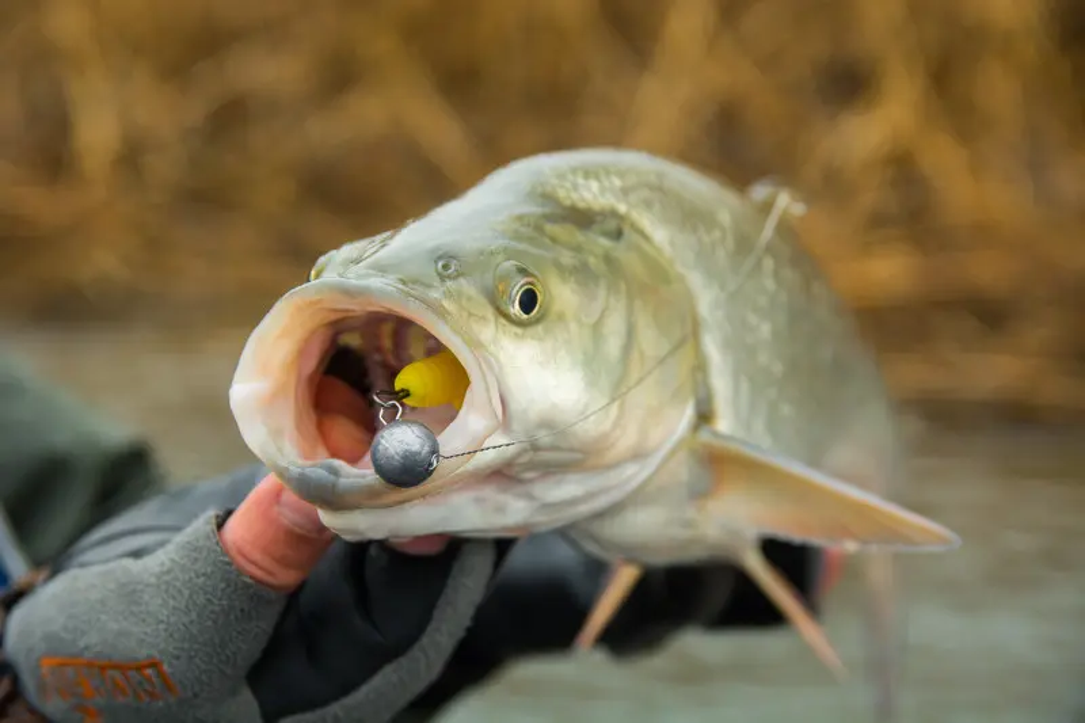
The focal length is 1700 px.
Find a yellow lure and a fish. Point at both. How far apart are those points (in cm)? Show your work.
Yellow lure: pixel (434, 381), depth ≈ 58.3 cm
Fish: pixel (604, 381), depth ≈ 65.6 cm
Gap across the image ≈ 6.1 cm
Depth gap = 65.6 - 58.3 = 7.3 cm
Straight-line distance = √(gap across the image² + depth gap²) = √(6.1² + 7.3²) = 9.5 cm
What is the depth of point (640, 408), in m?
0.68
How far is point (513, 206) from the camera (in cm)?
65.5
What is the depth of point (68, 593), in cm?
70.2
